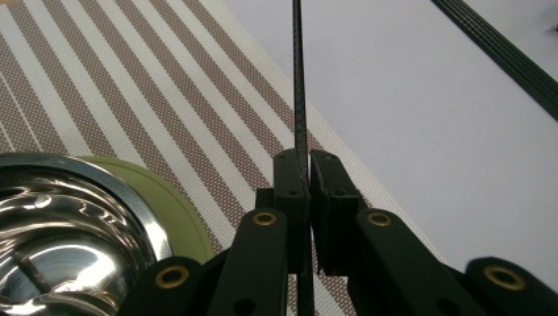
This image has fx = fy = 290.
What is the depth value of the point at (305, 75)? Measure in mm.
I'd say 218 mm.
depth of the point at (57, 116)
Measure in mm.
Close to 185 mm.
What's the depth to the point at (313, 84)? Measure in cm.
21.6 cm, roughly.
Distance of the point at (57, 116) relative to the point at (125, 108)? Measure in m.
It comes to 0.042 m.
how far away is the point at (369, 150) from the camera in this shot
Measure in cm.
20.0 cm from the camera.
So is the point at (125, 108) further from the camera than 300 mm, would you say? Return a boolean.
False
